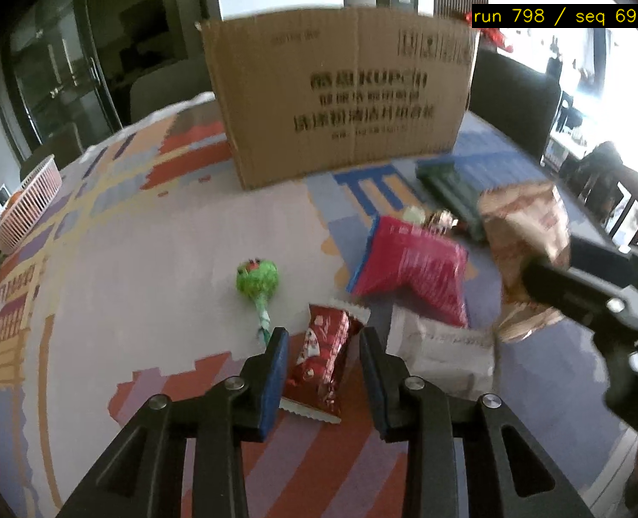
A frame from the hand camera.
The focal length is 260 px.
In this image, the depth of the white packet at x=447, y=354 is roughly 102 mm.
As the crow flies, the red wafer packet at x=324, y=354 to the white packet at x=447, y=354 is 57 mm.
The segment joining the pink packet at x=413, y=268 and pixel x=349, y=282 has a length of 36 mm.
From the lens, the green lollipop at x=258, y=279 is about 139 mm away.
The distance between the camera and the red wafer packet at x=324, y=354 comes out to 114 mm.
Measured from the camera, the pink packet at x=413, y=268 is 128 mm away.
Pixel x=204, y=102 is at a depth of 448 mm.
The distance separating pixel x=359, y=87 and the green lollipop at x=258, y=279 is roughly 159 mm.
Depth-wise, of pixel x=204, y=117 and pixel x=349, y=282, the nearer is pixel x=349, y=282.
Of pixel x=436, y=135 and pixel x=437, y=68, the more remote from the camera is pixel x=436, y=135.
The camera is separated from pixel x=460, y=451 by 91 mm.
